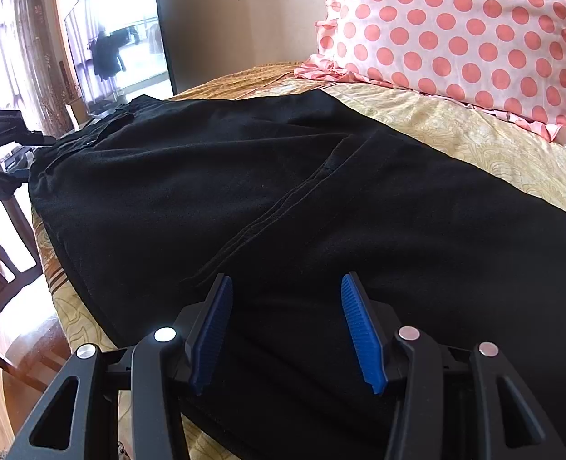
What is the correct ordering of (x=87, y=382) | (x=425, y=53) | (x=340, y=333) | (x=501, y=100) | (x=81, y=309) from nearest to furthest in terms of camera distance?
(x=87, y=382), (x=340, y=333), (x=81, y=309), (x=501, y=100), (x=425, y=53)

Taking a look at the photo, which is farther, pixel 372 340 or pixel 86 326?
pixel 86 326

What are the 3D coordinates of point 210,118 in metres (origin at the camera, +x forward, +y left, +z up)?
(0.259, 0.073, 0.111)

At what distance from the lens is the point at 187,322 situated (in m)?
0.083

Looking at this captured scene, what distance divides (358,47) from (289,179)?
0.332 m

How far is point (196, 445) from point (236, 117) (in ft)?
0.857

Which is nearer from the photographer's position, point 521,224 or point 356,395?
point 356,395

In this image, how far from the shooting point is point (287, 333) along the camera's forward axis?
11.4 centimetres

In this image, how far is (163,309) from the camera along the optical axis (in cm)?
12.1

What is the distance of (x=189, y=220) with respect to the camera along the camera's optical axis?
6.23 inches

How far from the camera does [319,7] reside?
469 mm

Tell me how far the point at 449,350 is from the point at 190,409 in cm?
9.7

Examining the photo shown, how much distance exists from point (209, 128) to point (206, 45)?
2.327 ft

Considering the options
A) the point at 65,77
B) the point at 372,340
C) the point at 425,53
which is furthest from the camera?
the point at 65,77

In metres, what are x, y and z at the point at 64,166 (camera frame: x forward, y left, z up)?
(0.214, 0.221, 0.059)

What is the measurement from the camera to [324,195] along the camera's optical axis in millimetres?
156

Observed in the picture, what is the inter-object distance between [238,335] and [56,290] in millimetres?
137

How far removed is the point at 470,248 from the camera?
12.5 cm

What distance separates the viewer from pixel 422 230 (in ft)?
0.441

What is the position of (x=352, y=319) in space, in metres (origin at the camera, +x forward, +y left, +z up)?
(0.097, -0.025, -0.033)

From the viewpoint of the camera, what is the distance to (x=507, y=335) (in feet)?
0.297

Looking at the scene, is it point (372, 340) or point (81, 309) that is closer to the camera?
point (372, 340)

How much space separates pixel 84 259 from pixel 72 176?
0.118 meters
